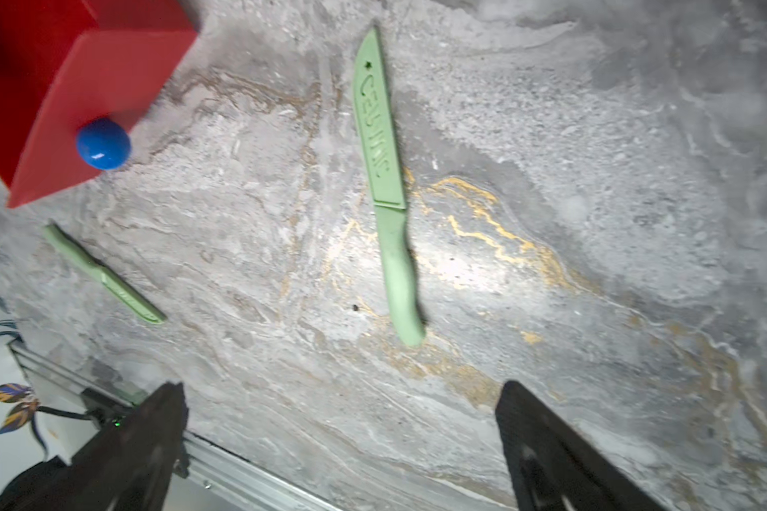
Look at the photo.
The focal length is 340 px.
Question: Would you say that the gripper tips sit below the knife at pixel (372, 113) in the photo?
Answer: yes

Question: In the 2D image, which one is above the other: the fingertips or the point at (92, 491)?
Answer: the fingertips

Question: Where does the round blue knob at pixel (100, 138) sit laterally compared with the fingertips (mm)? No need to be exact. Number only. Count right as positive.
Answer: -156

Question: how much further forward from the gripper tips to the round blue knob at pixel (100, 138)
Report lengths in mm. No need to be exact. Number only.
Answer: 148

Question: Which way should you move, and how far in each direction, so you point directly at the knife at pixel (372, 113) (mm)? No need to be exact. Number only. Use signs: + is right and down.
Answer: (14, -51)

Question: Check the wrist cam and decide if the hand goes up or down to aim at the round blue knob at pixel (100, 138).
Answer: up

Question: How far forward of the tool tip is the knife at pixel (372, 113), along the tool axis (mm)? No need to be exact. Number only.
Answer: 119

